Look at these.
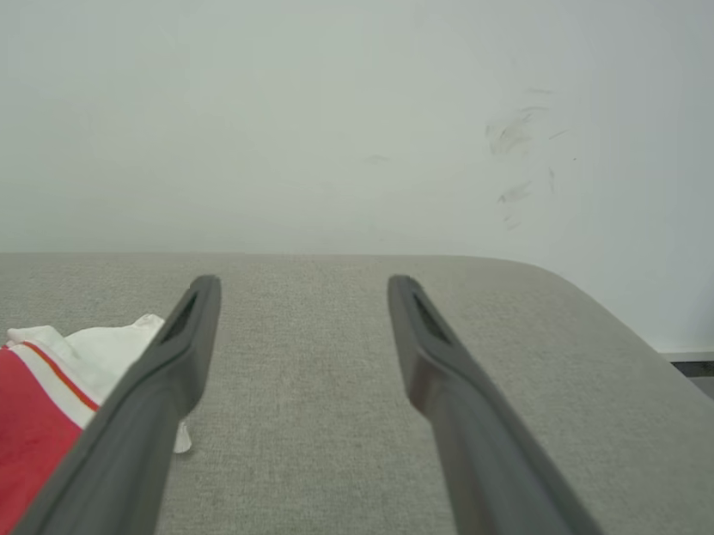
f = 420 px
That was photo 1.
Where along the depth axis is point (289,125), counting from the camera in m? 0.565
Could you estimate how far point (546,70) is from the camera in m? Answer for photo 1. 0.583
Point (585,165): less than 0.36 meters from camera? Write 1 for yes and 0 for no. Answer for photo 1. 0
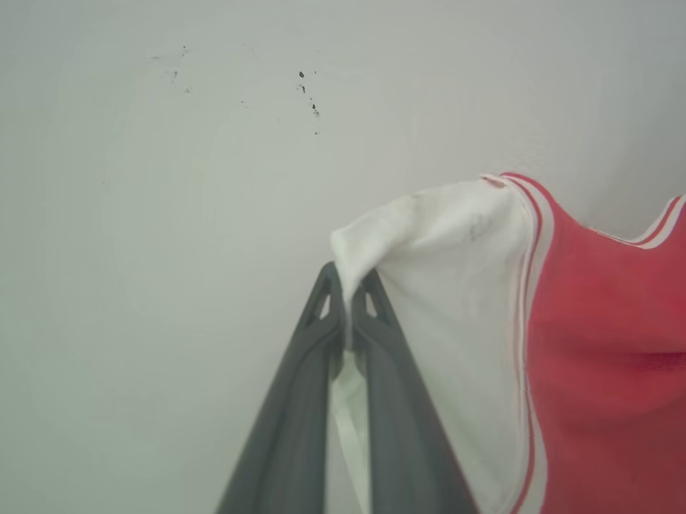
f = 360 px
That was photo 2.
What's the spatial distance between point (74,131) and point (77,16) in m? 0.079
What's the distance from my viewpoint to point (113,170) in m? 0.251
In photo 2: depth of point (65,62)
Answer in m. 0.240
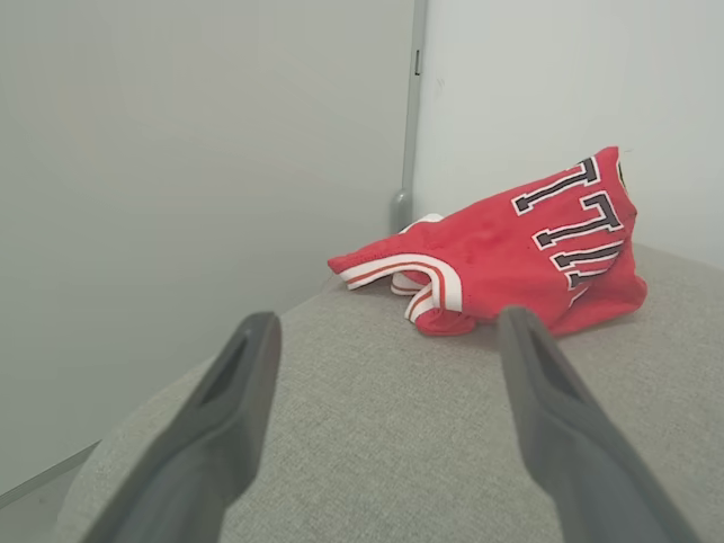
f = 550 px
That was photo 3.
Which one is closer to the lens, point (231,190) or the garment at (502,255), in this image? garment at (502,255)
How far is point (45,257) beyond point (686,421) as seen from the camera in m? 0.237
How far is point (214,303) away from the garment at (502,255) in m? 0.444
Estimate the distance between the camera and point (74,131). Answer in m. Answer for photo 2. 0.245
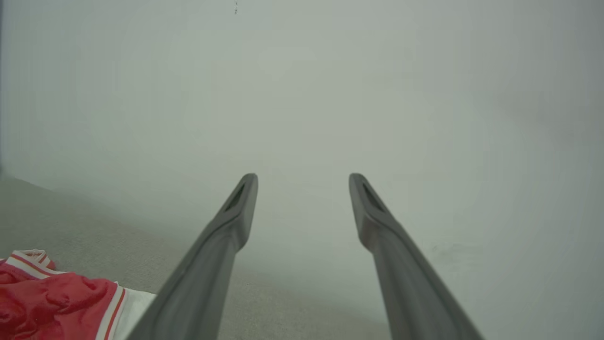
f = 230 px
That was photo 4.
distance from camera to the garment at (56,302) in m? 0.227
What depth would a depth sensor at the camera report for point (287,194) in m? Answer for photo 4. 0.575
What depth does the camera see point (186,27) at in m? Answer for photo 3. 0.558
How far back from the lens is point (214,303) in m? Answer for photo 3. 0.702
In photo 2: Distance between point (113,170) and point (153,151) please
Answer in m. 0.030
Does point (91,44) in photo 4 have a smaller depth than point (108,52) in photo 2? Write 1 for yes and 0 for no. 0
